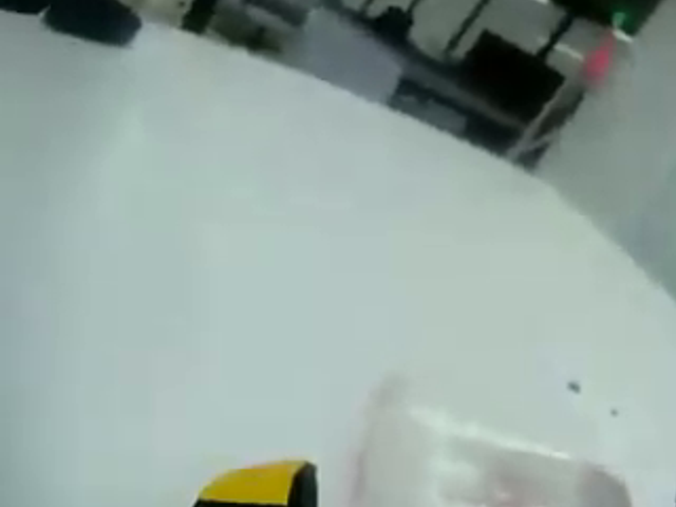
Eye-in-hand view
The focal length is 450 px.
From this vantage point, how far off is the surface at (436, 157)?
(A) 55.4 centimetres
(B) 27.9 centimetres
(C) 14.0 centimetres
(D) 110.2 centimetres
A
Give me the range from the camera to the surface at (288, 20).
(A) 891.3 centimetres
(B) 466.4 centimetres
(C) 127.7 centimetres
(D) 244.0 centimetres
D
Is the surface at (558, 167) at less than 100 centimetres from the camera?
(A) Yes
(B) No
B
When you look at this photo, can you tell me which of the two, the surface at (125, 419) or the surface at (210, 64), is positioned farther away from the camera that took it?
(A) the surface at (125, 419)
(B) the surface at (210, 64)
B
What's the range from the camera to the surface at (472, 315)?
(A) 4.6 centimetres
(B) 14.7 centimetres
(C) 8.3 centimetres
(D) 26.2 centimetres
D
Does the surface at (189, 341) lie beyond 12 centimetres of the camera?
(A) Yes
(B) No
A
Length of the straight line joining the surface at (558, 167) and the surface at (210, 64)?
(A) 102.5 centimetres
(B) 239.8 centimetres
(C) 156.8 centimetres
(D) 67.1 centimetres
B
